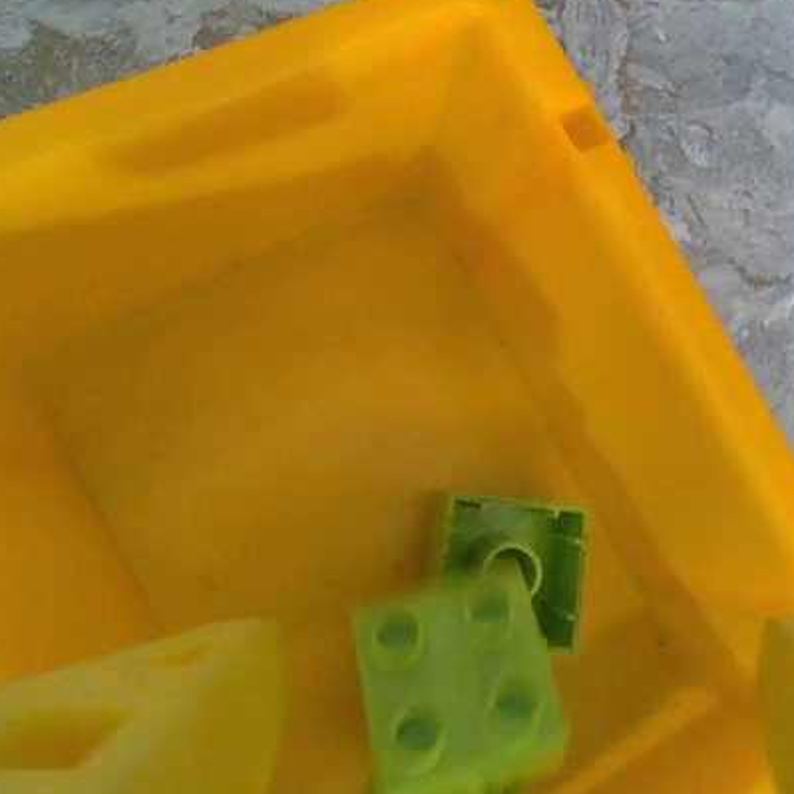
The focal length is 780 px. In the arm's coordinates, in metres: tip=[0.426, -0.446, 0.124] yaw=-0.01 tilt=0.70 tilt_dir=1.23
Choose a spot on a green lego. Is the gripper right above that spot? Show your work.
Green lego: pixel (466, 725)
Where the gripper would land: (444, 618)
Gap right in the picture ≈ 0.003 m
Gap up in the picture ≈ -0.018 m
Picture right, in the arm's axes = (cos(yaw), sin(yaw)) = (cos(-0.01), sin(-0.01)) = (1.000, -0.010)
Picture up, in the arm's axes = (-sin(yaw), cos(yaw)) = (0.010, 1.000)
Move = gap right × picture right + gap up × picture up = 0.003 × (1.000, -0.010) + (-0.018) × (0.010, 1.000) = (0.003, -0.018) m
Goal = tip + move = (0.426, -0.446) + (0.003, -0.018) = (0.429, -0.464) m
Distance to move = √(0.003² + (-0.018)²) = 0.018 m
Lined up (within 0.02 m)? 0.018 < 0.02, so yes
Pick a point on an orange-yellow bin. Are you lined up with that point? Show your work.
Orange-yellow bin: pixel (325, 273)
Where the gripper would land: (444, 618)
Gap right in the picture ≈ -0.024 m
Gap up in the picture ≈ 0.077 m
Picture right, in the arm's axes = (cos(yaw), sin(yaw)) = (cos(-0.01), sin(-0.01)) = (1.000, -0.010)
Picture up, in the arm's axes = (-sin(yaw), cos(yaw)) = (0.010, 1.000)
Move = gap right × picture right + gap up × picture up = -0.024 × (1.000, -0.010) + 0.077 × (0.010, 1.000) = (-0.023, 0.077) m
Goal = tip + move = (0.426, -0.446) + (-0.023, 0.077) = (0.403, -0.369) m
Distance to move = √((-0.023)² + 0.077²) = 0.080 m
Lined up (within 0.02 m)? 0.080 ≥ 0.02, so no
